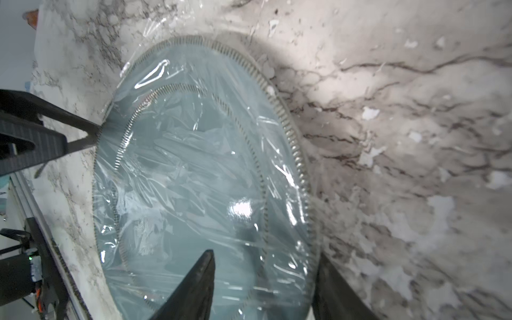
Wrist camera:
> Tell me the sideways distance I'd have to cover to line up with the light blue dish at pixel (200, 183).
1.6 inches left
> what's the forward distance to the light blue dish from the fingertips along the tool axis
About 1.6 inches
